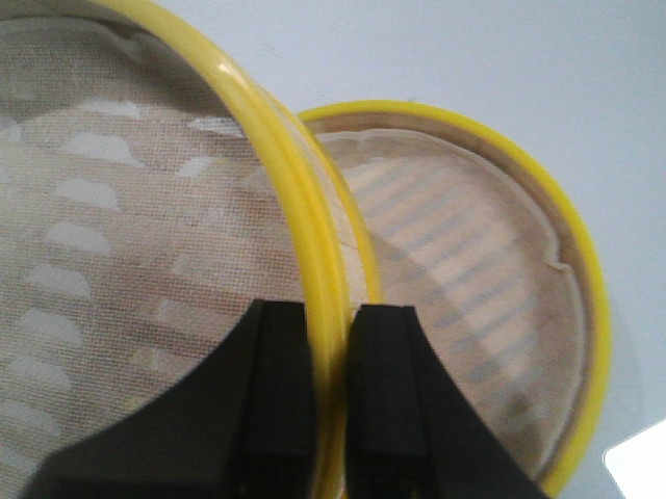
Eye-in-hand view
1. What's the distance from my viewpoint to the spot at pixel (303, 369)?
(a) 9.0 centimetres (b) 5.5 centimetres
a
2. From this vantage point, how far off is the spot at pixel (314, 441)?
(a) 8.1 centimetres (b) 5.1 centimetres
a
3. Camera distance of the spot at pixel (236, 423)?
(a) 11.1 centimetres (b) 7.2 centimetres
b
